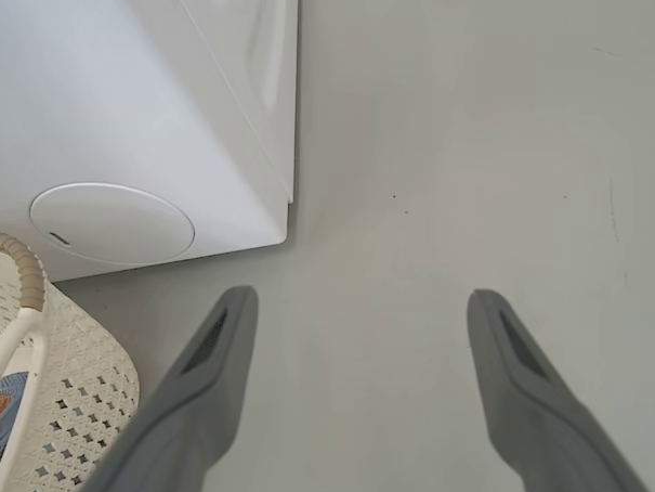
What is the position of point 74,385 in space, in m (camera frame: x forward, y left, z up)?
(0.315, 0.143, -0.079)

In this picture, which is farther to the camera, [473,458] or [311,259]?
[311,259]

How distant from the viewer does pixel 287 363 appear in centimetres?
36.9

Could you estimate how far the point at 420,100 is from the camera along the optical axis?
1.493ft

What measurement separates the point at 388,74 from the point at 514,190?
6.80 inches

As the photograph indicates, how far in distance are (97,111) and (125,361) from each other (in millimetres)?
175

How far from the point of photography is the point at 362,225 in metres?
0.408

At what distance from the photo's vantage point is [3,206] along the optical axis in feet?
1.147

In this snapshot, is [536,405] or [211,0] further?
[211,0]

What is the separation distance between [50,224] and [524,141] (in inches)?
13.57

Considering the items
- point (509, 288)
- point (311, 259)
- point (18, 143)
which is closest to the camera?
point (18, 143)

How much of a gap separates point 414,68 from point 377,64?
0.122 feet

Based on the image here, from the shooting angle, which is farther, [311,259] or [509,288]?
[311,259]

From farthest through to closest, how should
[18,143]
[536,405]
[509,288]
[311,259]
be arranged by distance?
[311,259], [509,288], [18,143], [536,405]

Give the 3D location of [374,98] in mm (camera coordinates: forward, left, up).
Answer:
(473, -42, 131)

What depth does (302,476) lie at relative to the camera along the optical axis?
1.082ft

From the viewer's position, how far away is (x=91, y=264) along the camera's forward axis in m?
0.415

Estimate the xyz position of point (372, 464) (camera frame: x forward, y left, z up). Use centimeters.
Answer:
(32.1, -2.7, -12.7)

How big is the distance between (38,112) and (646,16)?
0.462 m

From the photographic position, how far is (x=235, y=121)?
1.099 ft

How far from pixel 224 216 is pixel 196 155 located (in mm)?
62

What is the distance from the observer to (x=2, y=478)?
259mm

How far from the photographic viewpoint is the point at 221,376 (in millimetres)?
84
